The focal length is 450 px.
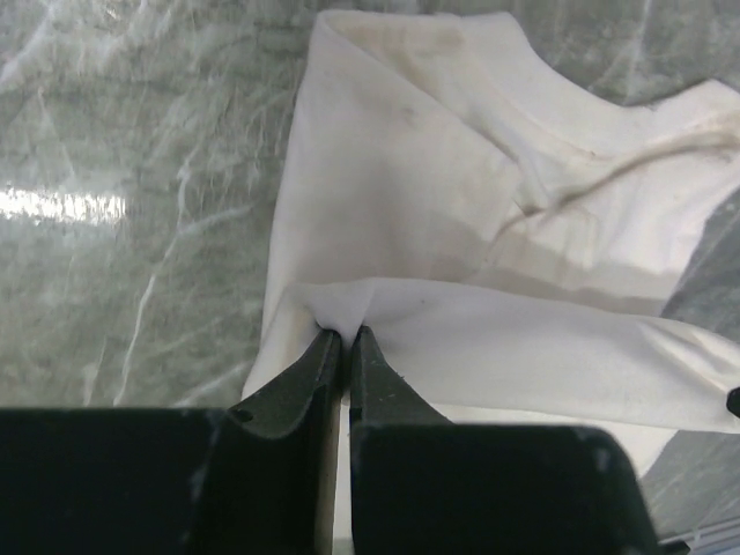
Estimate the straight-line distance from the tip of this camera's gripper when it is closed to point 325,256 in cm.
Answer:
4.6

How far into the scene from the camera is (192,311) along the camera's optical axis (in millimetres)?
194

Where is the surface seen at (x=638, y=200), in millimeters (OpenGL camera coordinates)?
(139, 41, -231)

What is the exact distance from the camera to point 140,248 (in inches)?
6.85

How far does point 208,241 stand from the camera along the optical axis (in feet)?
0.594

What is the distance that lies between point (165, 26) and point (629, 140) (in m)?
0.205

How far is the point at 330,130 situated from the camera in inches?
6.73

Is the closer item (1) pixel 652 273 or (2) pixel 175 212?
(2) pixel 175 212

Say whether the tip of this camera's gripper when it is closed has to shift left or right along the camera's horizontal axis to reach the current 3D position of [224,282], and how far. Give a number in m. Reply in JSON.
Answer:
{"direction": "left", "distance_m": 0.055}

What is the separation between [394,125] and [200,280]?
101 mm

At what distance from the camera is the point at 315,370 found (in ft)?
0.331

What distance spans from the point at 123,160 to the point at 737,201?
0.330 m

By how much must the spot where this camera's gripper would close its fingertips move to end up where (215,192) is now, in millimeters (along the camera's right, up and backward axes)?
(-53, 51, -24)

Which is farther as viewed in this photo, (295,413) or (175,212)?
(175,212)

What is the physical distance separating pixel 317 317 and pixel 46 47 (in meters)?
0.117

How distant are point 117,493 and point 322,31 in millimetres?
162

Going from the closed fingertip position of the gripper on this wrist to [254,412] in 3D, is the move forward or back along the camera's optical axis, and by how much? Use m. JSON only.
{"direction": "back", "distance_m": 0.072}

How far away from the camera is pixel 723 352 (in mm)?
228

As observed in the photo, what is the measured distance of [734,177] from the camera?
0.241 metres

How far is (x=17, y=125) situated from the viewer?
0.471 feet

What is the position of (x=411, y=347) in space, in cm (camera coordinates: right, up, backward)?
(1.5, -2.3, -15.8)

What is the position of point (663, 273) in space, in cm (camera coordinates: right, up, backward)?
(17.4, 0.4, -26.4)

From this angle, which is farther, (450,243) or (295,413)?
(450,243)

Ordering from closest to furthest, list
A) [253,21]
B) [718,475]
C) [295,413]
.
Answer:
[295,413] < [253,21] < [718,475]

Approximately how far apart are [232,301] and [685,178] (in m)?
0.235

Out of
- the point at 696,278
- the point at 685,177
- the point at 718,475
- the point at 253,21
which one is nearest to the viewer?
the point at 253,21

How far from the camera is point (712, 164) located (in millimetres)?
232
